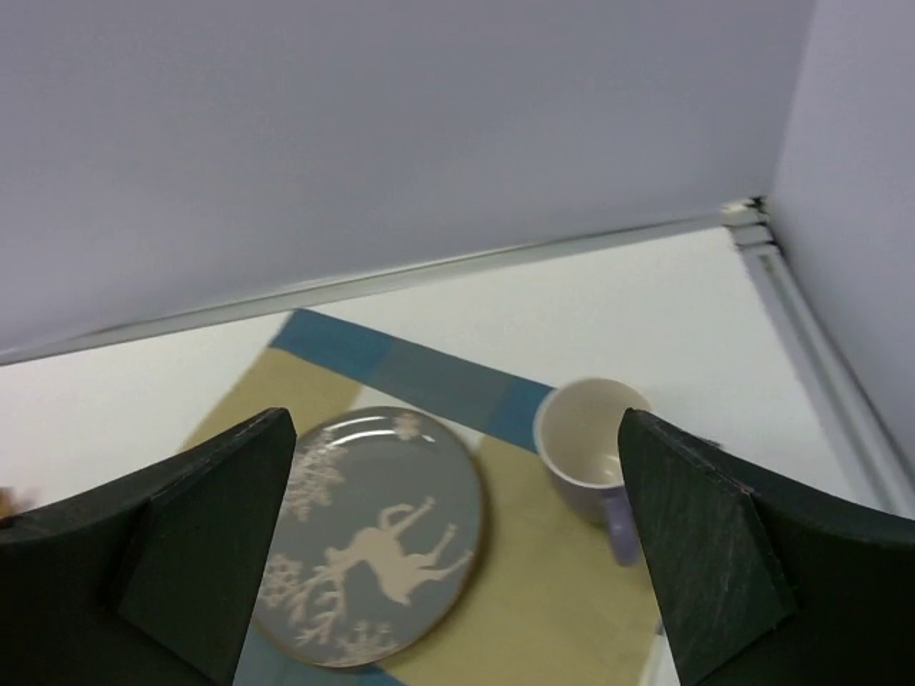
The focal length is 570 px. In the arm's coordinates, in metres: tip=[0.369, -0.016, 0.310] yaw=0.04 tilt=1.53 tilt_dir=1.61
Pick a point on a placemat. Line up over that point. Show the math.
Placemat: at (548, 613)
Where the gripper would land: (565, 646)
Gap right in the picture ≈ -0.009 m
Gap up in the picture ≈ 0.021 m
Picture right, in the arm's axes = (cos(yaw), sin(yaw)) = (cos(0.04), sin(0.04)) = (0.999, 0.040)
Picture up, in the arm's axes = (-sin(yaw), cos(yaw)) = (-0.040, 0.999)
Move = gap right × picture right + gap up × picture up = -0.009 × (0.999, 0.040) + 0.021 × (-0.040, 0.999) = (-0.010, 0.021) m
Target = tip + move = (0.369, -0.016) + (-0.010, 0.021) = (0.359, 0.005) m
Distance to move = √((-0.010)² + 0.021²) = 0.023 m
Lined up before moving (within 0.02 m)? 0.023 ≥ 0.02, so no
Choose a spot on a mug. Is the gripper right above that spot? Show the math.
Mug: at (576, 422)
Where the gripper would land: (565, 646)
Gap right in the picture ≈ 0.031 m
Gap up in the picture ≈ 0.131 m
Picture right, in the arm's axes = (cos(yaw), sin(yaw)) = (cos(0.04), sin(0.04)) = (0.999, 0.040)
Picture up, in the arm's axes = (-sin(yaw), cos(yaw)) = (-0.040, 0.999)
Move = gap right × picture right + gap up × picture up = 0.031 × (0.999, 0.040) + 0.131 × (-0.040, 0.999) = (0.026, 0.132) m
Target = tip + move = (0.369, -0.016) + (0.026, 0.132) = (0.395, 0.116) m
Distance to move = √(0.026² + 0.132²) = 0.135 m
Lined up (within 0.02 m)? 0.135 ≥ 0.02, so no
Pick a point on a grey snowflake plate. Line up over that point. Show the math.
Grey snowflake plate: at (376, 536)
Where the gripper would land: (565, 646)
Gap right in the picture ≈ -0.143 m
Gap up in the picture ≈ 0.087 m
Picture right, in the arm's axes = (cos(yaw), sin(yaw)) = (cos(0.04), sin(0.04)) = (0.999, 0.040)
Picture up, in the arm's axes = (-sin(yaw), cos(yaw)) = (-0.040, 0.999)
Move = gap right × picture right + gap up × picture up = -0.143 × (0.999, 0.040) + 0.087 × (-0.040, 0.999) = (-0.146, 0.081) m
Target = tip + move = (0.369, -0.016) + (-0.146, 0.081) = (0.223, 0.065) m
Distance to move = √((-0.146)² + 0.081²) = 0.167 m
Lined up before moving (within 0.02 m)? 0.167 ≥ 0.02, so no
